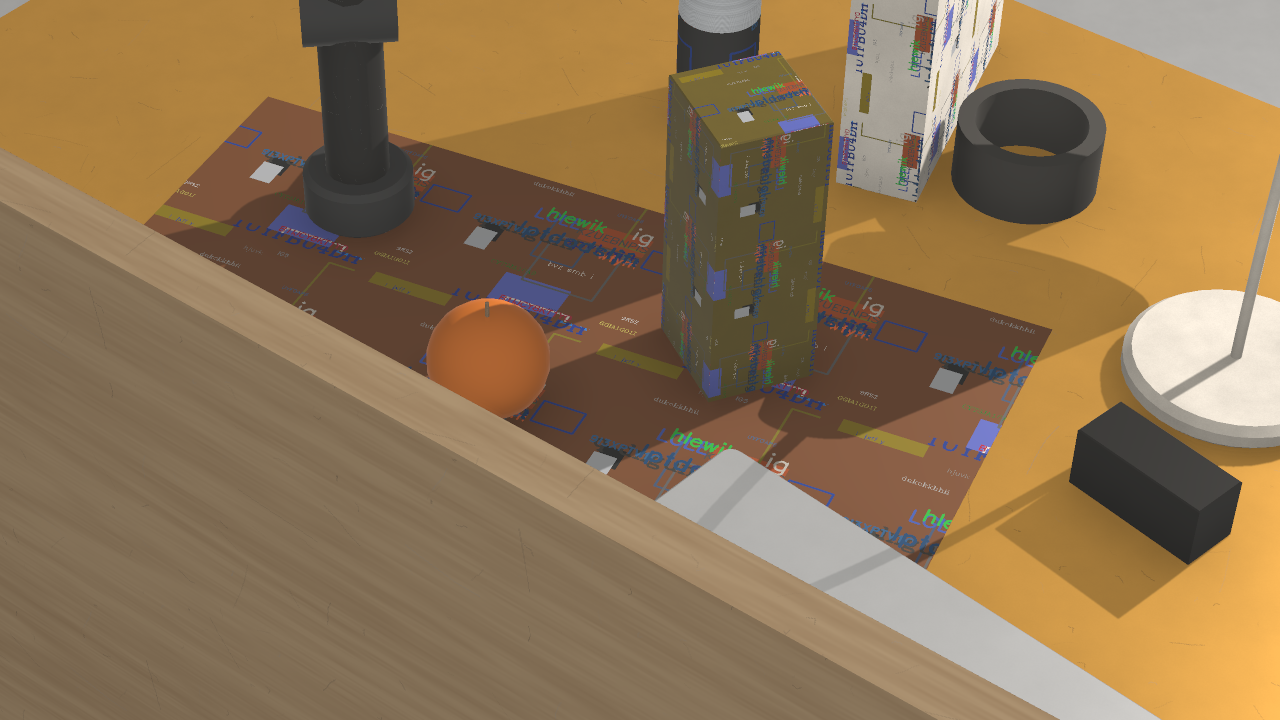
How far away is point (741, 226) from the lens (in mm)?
1539

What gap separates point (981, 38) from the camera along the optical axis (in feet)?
6.06

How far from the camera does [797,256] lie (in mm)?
1572

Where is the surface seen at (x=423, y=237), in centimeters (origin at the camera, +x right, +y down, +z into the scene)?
(-14.2, -8.0, 173.8)

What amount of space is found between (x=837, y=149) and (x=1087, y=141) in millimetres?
174

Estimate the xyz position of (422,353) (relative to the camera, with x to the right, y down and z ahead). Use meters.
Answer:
(-0.135, -0.004, 1.652)

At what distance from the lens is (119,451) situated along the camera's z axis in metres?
0.90

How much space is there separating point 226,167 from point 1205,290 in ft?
2.14

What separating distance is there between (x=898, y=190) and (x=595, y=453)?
322 mm

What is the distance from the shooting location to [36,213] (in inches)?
33.81

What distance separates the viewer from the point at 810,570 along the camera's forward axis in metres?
1.50

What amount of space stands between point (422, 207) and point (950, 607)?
1.595 feet

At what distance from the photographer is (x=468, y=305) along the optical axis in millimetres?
1586

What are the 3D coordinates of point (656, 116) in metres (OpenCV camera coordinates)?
(0.011, -0.169, 1.844)

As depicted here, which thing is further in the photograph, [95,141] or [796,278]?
[95,141]

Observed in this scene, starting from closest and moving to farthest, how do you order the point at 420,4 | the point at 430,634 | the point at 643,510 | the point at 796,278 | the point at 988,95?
the point at 643,510 < the point at 430,634 < the point at 796,278 < the point at 988,95 < the point at 420,4

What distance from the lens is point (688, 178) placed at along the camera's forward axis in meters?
1.56

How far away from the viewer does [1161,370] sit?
5.336ft

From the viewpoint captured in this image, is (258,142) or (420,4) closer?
(258,142)

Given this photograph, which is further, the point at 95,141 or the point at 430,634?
the point at 95,141

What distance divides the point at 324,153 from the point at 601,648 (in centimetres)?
100.5

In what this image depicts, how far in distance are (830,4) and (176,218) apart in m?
0.52

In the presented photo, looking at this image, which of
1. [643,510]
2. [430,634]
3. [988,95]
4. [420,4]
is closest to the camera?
[643,510]
